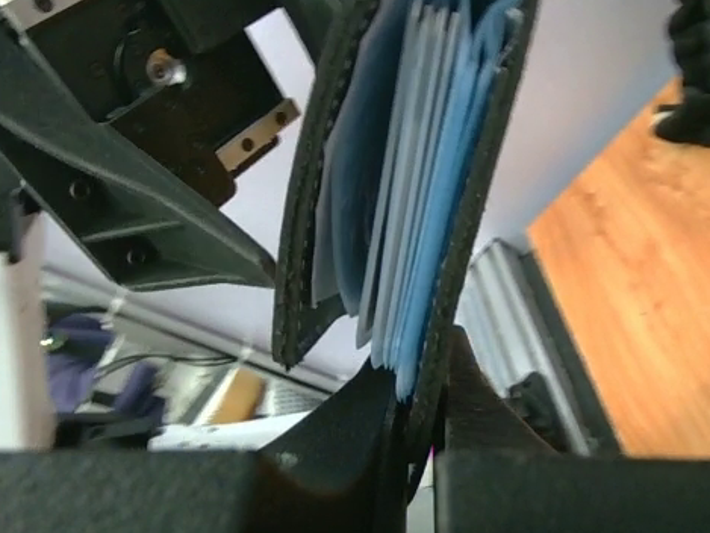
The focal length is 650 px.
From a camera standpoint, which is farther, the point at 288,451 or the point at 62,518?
the point at 288,451

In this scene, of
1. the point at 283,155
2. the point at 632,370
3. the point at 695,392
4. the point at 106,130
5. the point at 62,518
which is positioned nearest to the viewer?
the point at 62,518

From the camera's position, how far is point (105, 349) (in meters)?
0.77

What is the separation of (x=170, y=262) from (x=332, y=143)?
150mm

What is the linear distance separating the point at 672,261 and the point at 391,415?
51.7cm

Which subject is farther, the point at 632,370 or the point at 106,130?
the point at 632,370

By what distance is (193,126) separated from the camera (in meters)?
0.26

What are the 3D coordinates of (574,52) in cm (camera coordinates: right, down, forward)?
(22.5, -22.0, 63.8)

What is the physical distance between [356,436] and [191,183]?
19.5 centimetres

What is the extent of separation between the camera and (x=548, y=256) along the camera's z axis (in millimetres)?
684

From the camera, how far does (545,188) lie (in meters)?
0.74

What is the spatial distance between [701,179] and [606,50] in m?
0.18

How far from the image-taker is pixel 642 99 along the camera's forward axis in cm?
66.7

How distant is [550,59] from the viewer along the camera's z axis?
0.64m

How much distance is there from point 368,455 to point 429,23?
0.06 m

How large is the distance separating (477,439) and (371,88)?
0.05 meters

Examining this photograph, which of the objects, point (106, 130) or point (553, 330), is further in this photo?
point (553, 330)

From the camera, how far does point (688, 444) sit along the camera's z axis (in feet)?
1.49

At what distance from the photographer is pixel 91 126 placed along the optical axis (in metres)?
0.21

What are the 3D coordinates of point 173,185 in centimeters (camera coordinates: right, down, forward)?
(-5.3, -2.4, 20.5)

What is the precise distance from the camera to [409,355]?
0.330 feet

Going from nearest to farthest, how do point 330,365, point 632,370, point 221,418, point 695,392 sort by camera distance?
point 695,392 → point 632,370 → point 330,365 → point 221,418

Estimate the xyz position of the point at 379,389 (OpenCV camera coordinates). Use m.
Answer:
(0.004, 0.019, 0.103)
